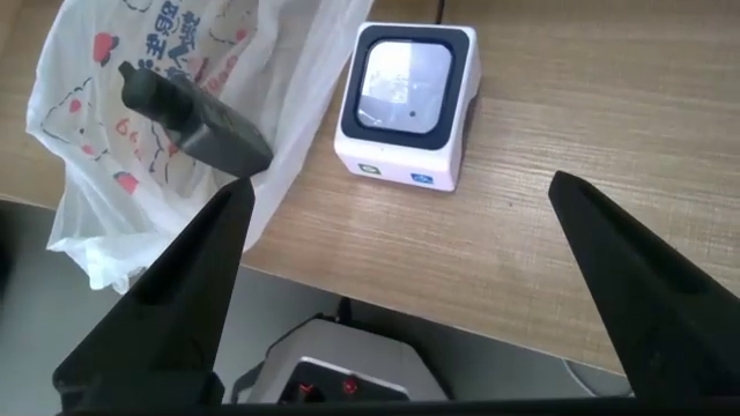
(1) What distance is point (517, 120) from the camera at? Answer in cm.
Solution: 33.5 centimetres.
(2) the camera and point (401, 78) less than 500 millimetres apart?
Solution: Yes.
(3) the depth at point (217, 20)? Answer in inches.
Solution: 16.8 inches.
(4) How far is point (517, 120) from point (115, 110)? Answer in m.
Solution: 0.373 metres.
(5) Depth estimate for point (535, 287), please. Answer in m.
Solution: 0.298 metres.
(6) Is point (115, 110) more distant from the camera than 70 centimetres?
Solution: No.
